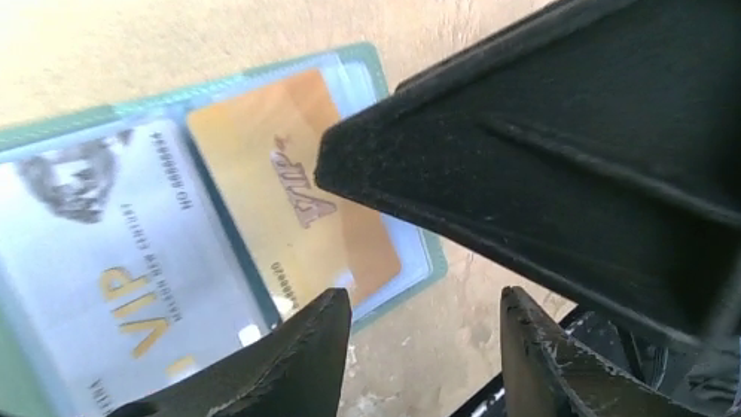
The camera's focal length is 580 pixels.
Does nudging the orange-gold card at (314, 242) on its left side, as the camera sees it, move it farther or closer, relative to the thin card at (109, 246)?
farther
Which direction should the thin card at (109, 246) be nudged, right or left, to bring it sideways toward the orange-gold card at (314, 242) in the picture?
right
